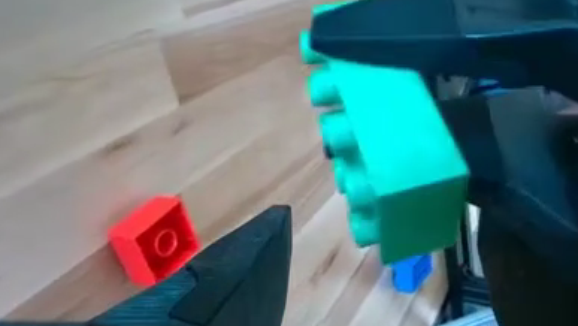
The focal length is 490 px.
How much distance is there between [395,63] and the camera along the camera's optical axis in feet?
0.38

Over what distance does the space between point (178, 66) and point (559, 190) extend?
20.6cm

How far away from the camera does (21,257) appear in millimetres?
215

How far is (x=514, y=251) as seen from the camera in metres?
0.09

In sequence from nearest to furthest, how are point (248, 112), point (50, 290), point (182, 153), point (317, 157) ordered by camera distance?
point (50, 290) → point (182, 153) → point (248, 112) → point (317, 157)

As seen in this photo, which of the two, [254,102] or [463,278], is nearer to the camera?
[254,102]

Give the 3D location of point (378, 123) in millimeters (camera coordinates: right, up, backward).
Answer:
(21, 9, -110)

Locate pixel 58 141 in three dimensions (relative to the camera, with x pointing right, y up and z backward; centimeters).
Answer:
(-9.9, 1.0, -22.4)

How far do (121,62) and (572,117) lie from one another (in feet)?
0.66

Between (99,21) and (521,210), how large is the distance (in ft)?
0.66

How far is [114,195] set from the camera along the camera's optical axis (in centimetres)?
24.7

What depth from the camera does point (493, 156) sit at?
5.79 inches

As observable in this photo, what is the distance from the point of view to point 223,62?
0.30m

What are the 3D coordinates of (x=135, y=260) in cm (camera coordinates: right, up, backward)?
(-7.2, -4.7, -24.3)

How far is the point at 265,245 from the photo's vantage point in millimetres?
83

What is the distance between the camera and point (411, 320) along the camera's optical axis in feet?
1.97

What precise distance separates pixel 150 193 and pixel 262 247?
0.19m

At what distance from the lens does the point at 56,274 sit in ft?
0.75

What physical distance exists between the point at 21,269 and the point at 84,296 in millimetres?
33

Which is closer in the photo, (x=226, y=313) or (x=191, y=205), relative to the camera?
(x=226, y=313)

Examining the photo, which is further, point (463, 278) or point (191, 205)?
point (463, 278)

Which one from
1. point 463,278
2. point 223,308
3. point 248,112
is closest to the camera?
point 223,308

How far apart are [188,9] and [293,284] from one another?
0.21 meters
